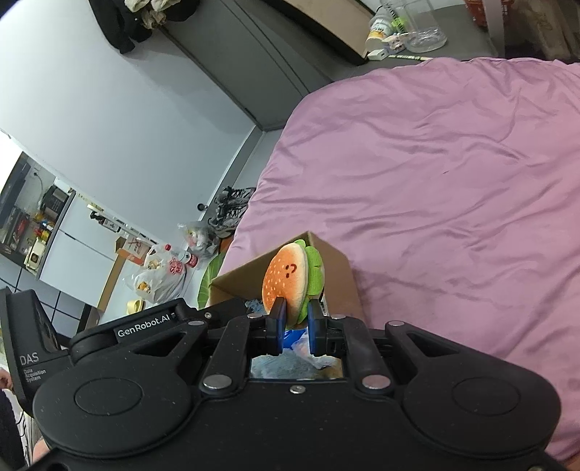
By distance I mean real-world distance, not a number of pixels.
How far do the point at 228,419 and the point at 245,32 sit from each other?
4.507 feet

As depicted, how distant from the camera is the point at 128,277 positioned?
4.103 feet

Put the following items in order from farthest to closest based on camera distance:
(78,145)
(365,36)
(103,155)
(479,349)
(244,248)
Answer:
(103,155)
(78,145)
(365,36)
(244,248)
(479,349)

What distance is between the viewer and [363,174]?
388mm

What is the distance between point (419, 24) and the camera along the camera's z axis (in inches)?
17.31

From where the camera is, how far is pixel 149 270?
48.71 inches

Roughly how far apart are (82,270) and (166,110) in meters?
1.661

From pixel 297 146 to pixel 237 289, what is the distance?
30.5 centimetres

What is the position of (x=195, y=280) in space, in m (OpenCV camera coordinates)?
(-0.521, 0.215, 1.309)

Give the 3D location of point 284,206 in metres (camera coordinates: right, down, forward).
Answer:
(-0.023, -0.055, 0.451)

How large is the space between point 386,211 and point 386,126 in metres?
0.161

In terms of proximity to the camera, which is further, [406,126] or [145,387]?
[406,126]

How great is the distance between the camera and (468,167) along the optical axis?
28.4 centimetres

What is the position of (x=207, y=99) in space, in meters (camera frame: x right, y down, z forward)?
(-0.516, -0.801, 1.344)

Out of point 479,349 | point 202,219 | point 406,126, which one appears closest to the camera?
point 479,349

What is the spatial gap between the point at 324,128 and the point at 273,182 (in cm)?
14.4

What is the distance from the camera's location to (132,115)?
3.447 ft

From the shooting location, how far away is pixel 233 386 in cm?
5.5

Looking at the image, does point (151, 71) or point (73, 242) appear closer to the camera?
point (151, 71)

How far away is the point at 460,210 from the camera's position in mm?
270

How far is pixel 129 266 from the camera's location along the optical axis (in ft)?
6.483

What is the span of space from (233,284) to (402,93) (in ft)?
1.376

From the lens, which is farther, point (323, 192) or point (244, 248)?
point (244, 248)
